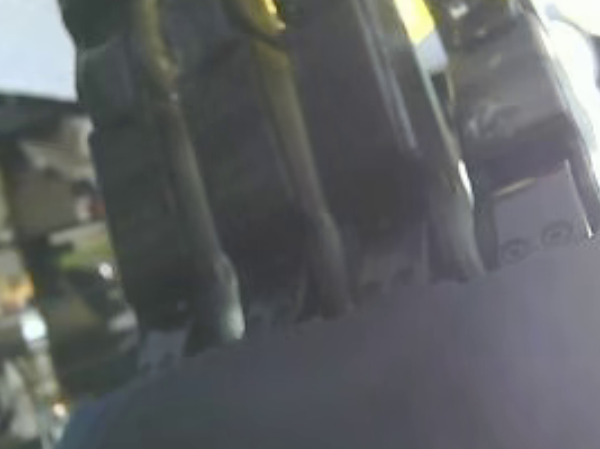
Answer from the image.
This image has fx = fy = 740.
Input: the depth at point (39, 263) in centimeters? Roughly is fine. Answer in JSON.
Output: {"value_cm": 99}
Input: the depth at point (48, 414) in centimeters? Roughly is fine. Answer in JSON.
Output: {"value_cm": 101}
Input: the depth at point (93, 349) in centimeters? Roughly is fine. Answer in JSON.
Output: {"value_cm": 100}
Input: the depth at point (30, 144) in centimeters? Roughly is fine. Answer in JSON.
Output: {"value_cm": 95}
